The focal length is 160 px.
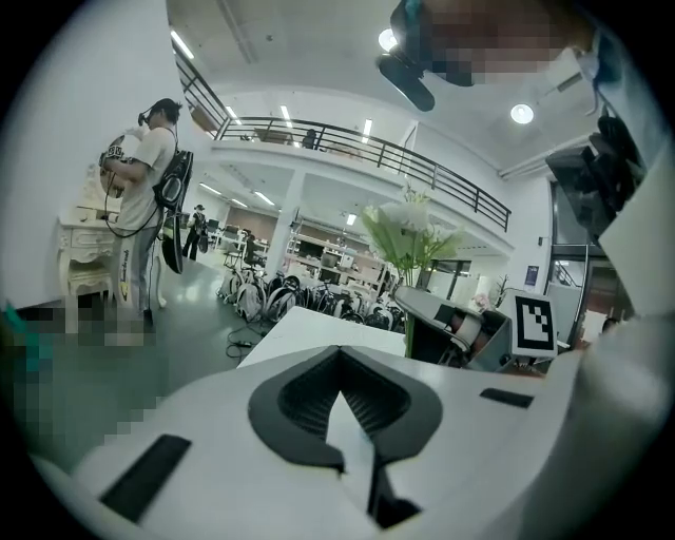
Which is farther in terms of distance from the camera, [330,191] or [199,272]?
[330,191]

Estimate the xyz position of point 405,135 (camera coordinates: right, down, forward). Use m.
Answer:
(2.084, -4.055, 3.782)

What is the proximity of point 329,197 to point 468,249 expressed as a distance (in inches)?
168.94

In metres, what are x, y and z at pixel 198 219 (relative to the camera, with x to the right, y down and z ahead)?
(-3.060, -1.090, 2.808)

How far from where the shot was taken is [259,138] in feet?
9.35

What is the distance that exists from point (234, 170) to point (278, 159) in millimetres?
2009

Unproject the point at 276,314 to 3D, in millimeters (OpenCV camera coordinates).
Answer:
(-687, 528, 1727)

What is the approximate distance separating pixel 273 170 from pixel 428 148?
354.5 cm

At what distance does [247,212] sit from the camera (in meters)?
6.41

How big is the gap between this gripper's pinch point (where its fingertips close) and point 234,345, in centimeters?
149.3

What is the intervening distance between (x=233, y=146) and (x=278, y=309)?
3.48 metres

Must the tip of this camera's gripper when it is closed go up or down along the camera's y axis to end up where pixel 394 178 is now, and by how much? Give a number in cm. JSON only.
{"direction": "up", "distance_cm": 169.3}

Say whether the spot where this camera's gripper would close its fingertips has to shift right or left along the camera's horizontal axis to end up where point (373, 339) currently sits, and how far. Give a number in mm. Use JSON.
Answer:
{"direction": "right", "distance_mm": 116}

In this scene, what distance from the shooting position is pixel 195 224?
9.248 ft

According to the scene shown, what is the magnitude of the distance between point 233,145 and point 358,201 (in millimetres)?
3060

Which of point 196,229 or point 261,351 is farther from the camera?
point 196,229

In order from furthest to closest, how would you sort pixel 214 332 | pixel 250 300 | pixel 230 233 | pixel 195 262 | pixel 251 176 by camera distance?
pixel 230 233, pixel 251 176, pixel 195 262, pixel 250 300, pixel 214 332

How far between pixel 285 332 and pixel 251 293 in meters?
1.43

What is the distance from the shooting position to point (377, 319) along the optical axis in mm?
1999

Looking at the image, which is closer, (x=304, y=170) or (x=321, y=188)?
(x=304, y=170)

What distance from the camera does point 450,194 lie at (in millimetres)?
2845

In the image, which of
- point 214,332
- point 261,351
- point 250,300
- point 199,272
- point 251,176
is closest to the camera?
point 261,351

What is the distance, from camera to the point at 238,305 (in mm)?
1590

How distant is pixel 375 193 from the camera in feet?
9.08

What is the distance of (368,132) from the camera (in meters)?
4.33

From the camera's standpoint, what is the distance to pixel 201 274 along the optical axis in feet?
7.91

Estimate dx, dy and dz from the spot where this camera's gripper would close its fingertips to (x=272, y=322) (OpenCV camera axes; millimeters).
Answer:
(-738, 555, 1585)
